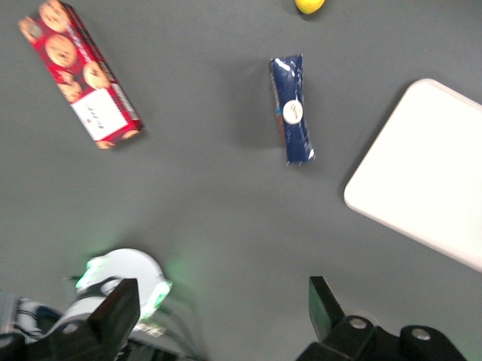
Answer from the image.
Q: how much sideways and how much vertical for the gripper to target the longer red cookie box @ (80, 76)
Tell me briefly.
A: Approximately 9.1 inches to the left and 6.6 inches up.
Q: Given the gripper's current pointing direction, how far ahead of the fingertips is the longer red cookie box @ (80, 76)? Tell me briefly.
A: Close to 12.2 inches.
